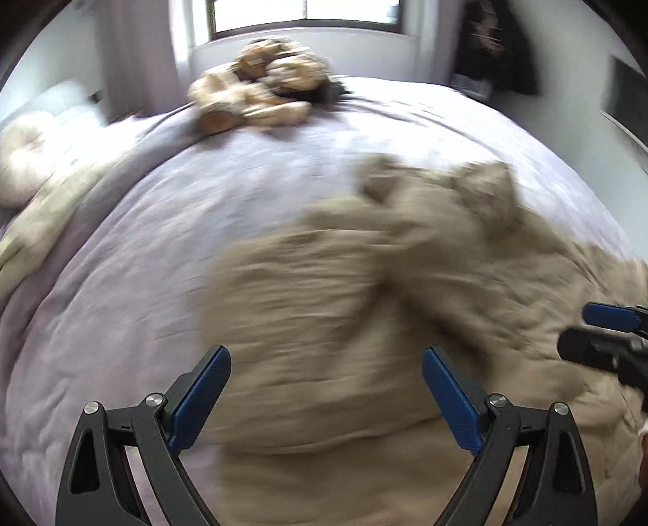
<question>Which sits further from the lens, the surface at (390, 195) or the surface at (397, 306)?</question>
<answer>surface at (390, 195)</answer>
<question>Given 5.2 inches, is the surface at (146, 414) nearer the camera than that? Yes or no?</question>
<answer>Yes.</answer>
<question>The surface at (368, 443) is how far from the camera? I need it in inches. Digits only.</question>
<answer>5.6</answer>
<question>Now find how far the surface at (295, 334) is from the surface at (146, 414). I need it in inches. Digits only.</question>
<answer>5.9</answer>
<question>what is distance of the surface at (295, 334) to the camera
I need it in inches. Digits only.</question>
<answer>7.9</answer>
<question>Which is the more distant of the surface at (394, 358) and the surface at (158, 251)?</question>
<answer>surface at (158, 251)</answer>
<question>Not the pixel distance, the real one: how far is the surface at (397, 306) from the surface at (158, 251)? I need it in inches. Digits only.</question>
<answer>12.7</answer>
